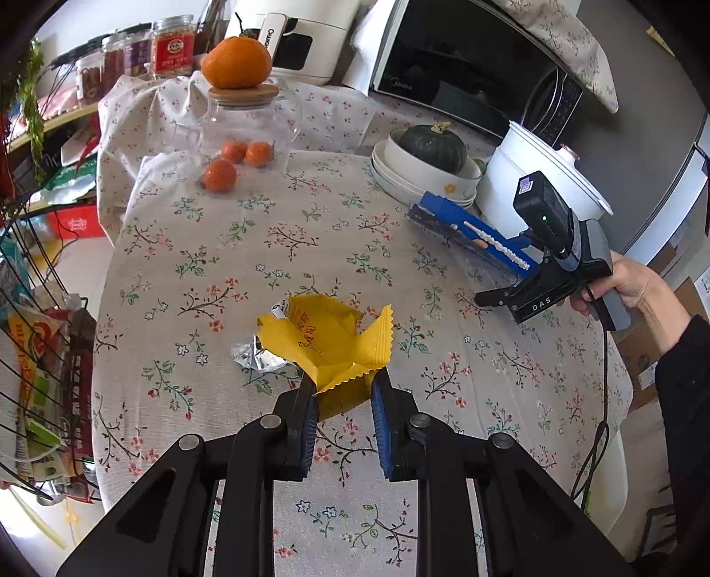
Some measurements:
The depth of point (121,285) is 18.6 cm.
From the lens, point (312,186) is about 33.8 cm away.
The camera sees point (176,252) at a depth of 22.3 cm.
